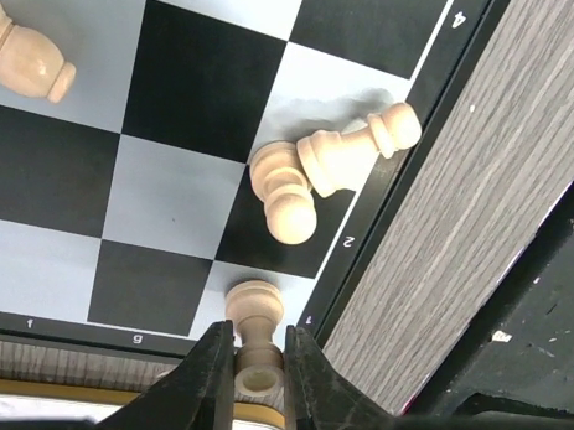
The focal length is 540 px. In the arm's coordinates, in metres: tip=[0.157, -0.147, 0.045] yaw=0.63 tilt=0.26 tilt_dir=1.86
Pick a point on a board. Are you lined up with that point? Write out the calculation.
Board: at (11, 216)
Spot straight below the gripper: (253, 333)
Gap right in the image ~ -0.061 m
Gap up in the image ~ 0.032 m
Image right, in the arm's axes = (cos(yaw), sin(yaw)) = (cos(0.63), sin(0.63)) = (0.808, 0.589)
Image up, in the arm's axes = (-sin(yaw), cos(yaw)) = (-0.589, 0.808)
Move = gap right * image right + gap up * image up = -0.061 * (0.808, 0.589) + 0.032 * (-0.589, 0.808) = (-0.068, -0.010) m
Goal = tip + move = (0.157, -0.147) + (-0.068, -0.010) = (0.089, -0.157) m
Distance to move = sqrt((-0.068)**2 + (-0.010)**2) = 0.069 m
Lined up (within 0.02 m)? 0.069 >= 0.02, so no
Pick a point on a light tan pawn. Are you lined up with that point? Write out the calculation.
Light tan pawn: at (252, 300)
Spot straight below the gripper: (253, 333)
Gap right in the image ~ 0.000 m
Gap up in the image ~ 0.004 m
Image right, in the arm's axes = (cos(yaw), sin(yaw)) = (cos(0.63), sin(0.63)) = (0.808, 0.589)
Image up, in the arm's axes = (-sin(yaw), cos(yaw)) = (-0.589, 0.808)
Move = gap right * image right + gap up * image up = 0.000 * (0.808, 0.589) + 0.004 * (-0.589, 0.808) = (-0.002, 0.003) m
Goal = tip + move = (0.157, -0.147) + (-0.002, 0.003) = (0.155, -0.144) m
Distance to move = sqrt((-0.002)**2 + 0.003**2) = 0.004 m
Lined up (within 0.02 m)? 0.004 < 0.02, so yes
